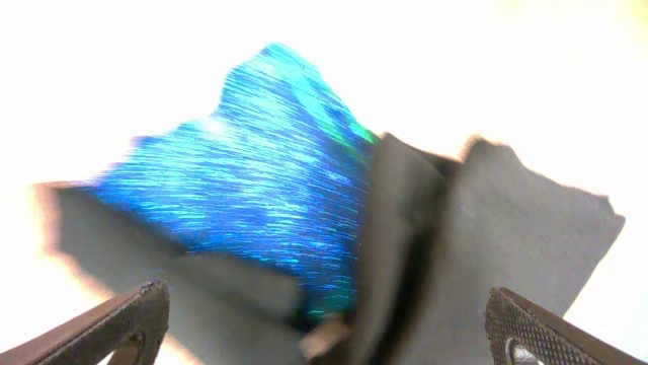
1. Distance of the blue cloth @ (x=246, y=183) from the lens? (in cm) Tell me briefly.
About 26.6cm.
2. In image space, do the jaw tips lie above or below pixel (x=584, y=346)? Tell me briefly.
The jaw tips appear above pixel (x=584, y=346) in the image.
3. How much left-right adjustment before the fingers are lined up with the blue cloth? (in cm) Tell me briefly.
Around 6.4cm left.
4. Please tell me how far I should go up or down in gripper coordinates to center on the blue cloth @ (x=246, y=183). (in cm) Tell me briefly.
Shift 4.5cm down.
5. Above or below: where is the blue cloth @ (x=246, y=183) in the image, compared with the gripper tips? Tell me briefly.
The blue cloth @ (x=246, y=183) appears above the gripper tips in the image.
